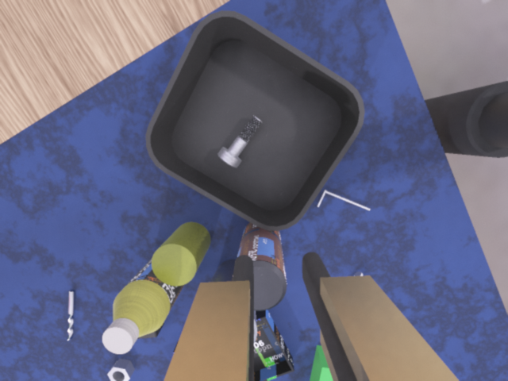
[request] Which way, and how far, should the hand shift sideways to be centered on the nut (millimetres)? No need to be exact. Use a full sentence.
[reply] The side-to-side move that centers the gripper on the nut is 222 millimeters to the left.
[request] how far in front of the tool tip is the bin at pixel x=223, y=101, along the approach
[millimetres] No need to be exact. Use a full sentence.
[reply] Only counting the approach direction, the bin at pixel x=223, y=101 is forward of the fingertip plane by 218 millimeters.
[request] If I wanted my jaws lined up with the bin at pixel x=223, y=101, how far would I slide sideways (millimetres)? No need to be exact. Use a full sentence.
[reply] Measured sideways from the fingers, the position of the bin at pixel x=223, y=101 is 53 millimeters to the left.
[request] Which way, and how far, should the hand shift sideways to be centered on the bolt at pixel x=239, y=144 (millimetres)? No need to be exact. Use a full sentence.
[reply] To line the gripper up with the bolt at pixel x=239, y=144, it needs to move 32 millimeters to the left.
